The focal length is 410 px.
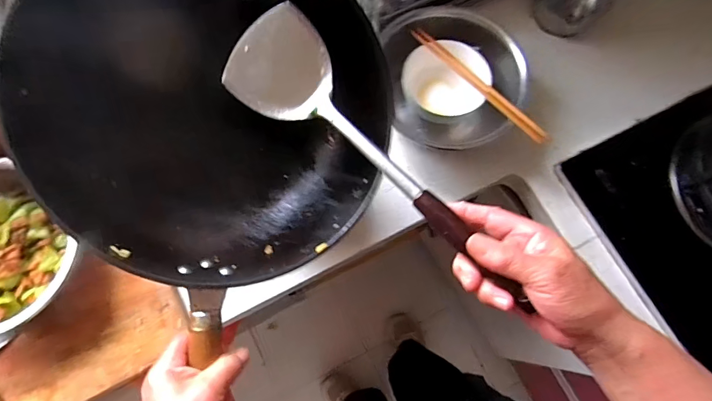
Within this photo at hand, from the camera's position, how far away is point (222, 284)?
374 millimetres

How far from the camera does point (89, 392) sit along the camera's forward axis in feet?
1.68

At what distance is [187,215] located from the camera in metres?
0.42

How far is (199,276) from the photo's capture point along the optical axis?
0.37 metres

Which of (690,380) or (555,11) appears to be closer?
(690,380)

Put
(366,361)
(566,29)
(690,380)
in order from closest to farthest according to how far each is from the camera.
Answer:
1. (690,380)
2. (566,29)
3. (366,361)

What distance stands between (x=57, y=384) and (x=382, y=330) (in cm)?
97.0

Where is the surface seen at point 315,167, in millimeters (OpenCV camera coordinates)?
(-46, -37, 469)

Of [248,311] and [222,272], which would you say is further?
[248,311]

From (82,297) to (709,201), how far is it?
2.980 ft

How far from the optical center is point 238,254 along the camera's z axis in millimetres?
412

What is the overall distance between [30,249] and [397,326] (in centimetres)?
104.0

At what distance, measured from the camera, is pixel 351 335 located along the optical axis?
1.36 meters

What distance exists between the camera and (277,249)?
0.42 metres

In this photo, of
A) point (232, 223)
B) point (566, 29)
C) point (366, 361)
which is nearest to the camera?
point (232, 223)

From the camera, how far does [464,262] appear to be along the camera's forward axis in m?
0.33

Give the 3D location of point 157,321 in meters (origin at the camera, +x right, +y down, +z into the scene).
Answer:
(-0.272, 0.166, 0.553)

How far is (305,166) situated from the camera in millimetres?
471

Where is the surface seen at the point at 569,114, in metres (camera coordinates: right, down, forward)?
(0.350, -0.140, 0.695)

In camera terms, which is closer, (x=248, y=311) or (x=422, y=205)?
(x=422, y=205)

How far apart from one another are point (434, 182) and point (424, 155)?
0.04 metres

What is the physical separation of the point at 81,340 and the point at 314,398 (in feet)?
2.98

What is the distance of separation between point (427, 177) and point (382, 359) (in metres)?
0.86
